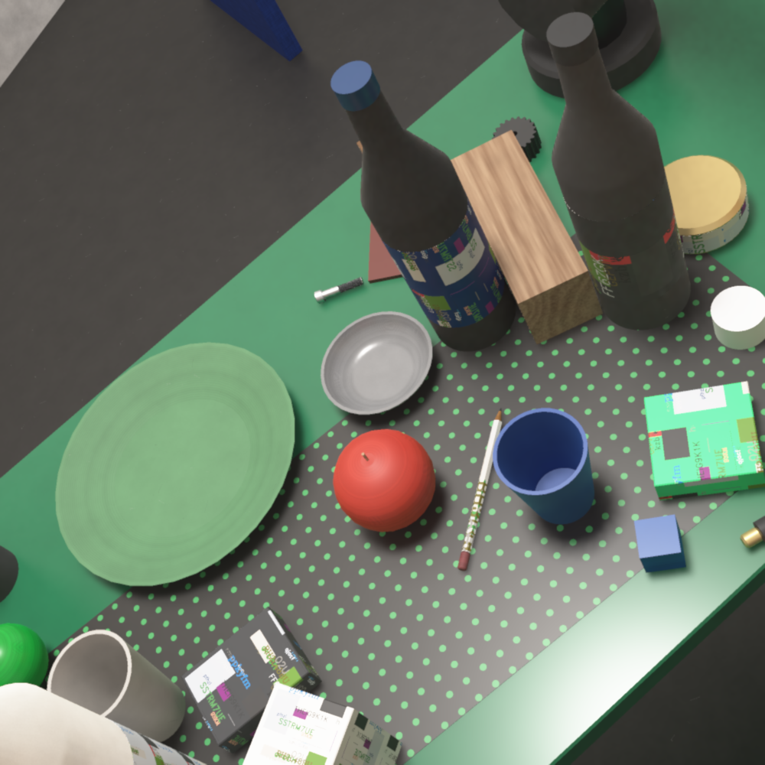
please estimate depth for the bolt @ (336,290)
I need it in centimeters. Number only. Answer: 106.4
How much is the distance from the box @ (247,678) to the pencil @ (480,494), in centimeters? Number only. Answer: 23.3
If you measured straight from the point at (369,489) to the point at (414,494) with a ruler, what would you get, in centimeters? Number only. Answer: 3.5
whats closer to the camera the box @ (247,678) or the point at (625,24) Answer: box @ (247,678)
